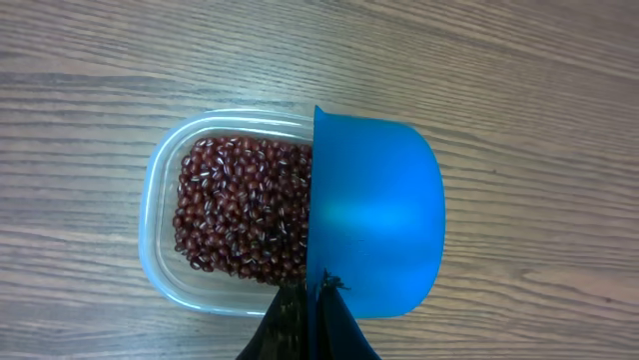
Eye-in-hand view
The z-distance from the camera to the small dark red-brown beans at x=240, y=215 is 8.0 in.
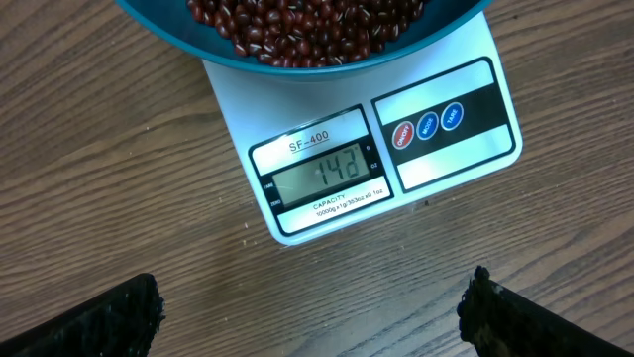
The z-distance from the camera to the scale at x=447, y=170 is 7.2 in.
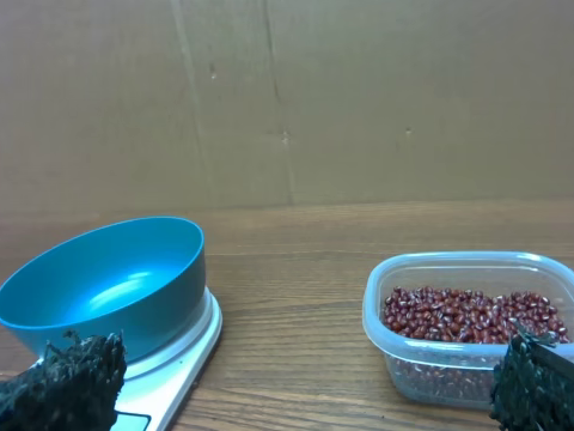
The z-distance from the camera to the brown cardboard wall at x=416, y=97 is 21.4 in.
